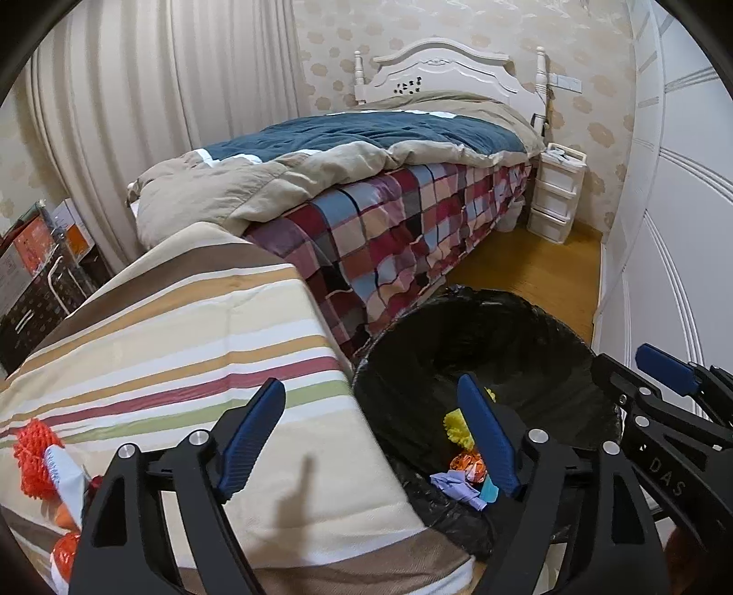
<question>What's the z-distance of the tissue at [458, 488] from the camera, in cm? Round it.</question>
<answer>Roughly 24 centimetres.</answer>
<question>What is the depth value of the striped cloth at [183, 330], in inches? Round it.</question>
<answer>It's 8 inches away.</answer>
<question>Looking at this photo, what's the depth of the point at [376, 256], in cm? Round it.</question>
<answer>Maybe 55 centimetres.</answer>
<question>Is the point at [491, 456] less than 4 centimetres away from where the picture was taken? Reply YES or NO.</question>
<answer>NO.</answer>
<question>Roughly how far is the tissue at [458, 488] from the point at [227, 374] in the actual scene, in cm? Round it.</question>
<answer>About 25 centimetres apart.</answer>
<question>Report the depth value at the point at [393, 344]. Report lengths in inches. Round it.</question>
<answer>The camera is 11 inches from the point at [393, 344].</answer>
